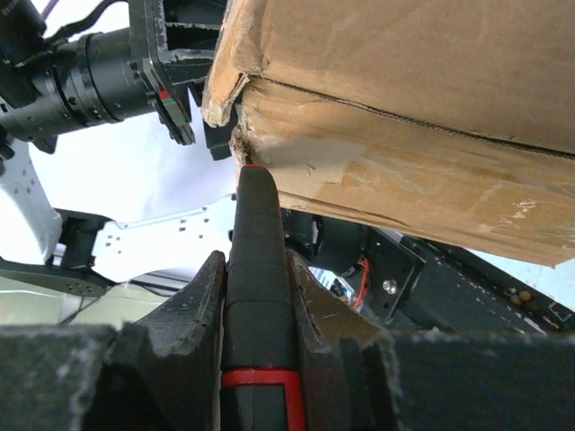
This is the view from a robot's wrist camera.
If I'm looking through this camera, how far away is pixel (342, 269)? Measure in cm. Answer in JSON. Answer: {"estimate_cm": 43.7}
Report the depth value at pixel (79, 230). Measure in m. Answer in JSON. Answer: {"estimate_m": 0.458}
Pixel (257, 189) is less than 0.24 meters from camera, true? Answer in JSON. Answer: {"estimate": true}
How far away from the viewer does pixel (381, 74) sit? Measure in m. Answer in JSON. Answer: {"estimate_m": 0.126}
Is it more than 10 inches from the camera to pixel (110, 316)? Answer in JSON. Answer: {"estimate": true}
